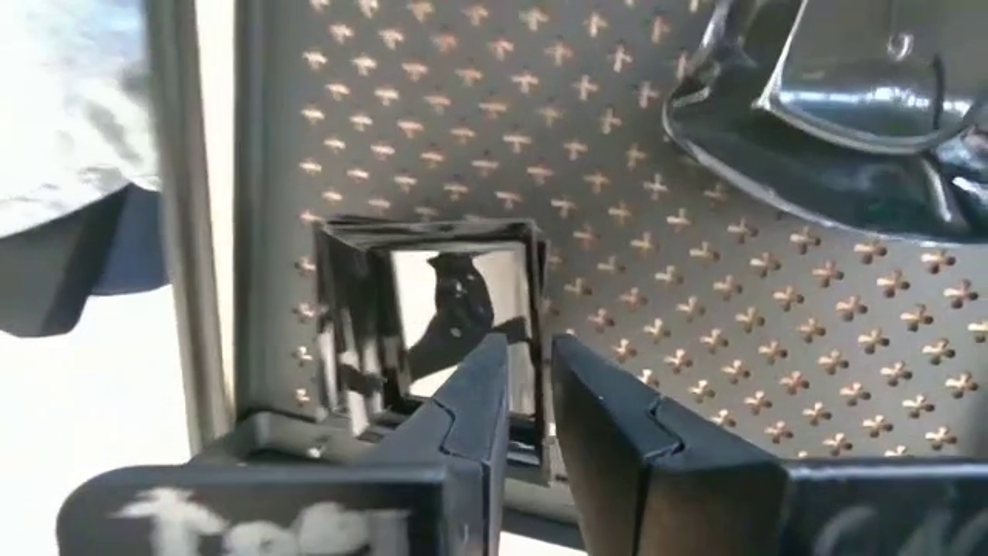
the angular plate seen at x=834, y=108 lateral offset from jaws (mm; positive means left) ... -68
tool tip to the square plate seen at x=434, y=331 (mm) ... 49
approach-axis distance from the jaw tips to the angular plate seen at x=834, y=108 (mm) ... 25
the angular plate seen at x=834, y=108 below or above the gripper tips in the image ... above
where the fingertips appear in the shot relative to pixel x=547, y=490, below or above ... above
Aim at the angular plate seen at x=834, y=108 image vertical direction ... up
